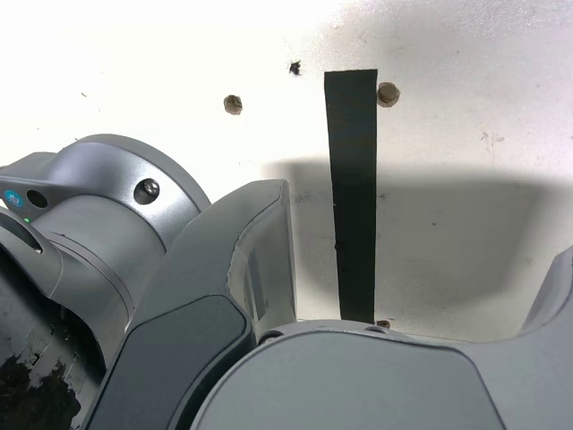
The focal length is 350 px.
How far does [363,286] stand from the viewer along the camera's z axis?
194 millimetres

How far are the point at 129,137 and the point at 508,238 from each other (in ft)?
0.61

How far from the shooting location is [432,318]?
0.639 feet

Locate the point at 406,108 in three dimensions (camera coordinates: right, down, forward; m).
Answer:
(0.047, -0.041, 0.135)

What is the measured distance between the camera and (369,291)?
195 mm

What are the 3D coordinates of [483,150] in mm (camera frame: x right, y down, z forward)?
(78, -26, 136)

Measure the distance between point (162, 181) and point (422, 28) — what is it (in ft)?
0.42

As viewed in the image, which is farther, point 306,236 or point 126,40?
point 306,236

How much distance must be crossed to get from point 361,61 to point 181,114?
3.28 inches

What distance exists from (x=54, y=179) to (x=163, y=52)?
86 mm

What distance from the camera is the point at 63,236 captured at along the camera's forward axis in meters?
0.15

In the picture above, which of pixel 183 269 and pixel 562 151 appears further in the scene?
pixel 562 151

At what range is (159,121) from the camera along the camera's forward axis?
0.17m

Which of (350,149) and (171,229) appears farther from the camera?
(171,229)

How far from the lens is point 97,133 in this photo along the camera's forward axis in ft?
0.59

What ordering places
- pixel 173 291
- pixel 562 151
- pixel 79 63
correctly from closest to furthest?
pixel 173 291, pixel 562 151, pixel 79 63

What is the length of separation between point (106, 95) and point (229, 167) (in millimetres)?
68

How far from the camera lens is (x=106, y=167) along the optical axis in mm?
170

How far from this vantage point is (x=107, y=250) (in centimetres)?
15.4

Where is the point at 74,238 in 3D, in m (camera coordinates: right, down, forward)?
(-0.089, 0.010, 0.148)

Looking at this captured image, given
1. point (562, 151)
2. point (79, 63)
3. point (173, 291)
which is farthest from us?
point (79, 63)

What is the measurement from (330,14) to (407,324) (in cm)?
16.6

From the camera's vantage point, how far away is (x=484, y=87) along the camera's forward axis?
0.12 meters
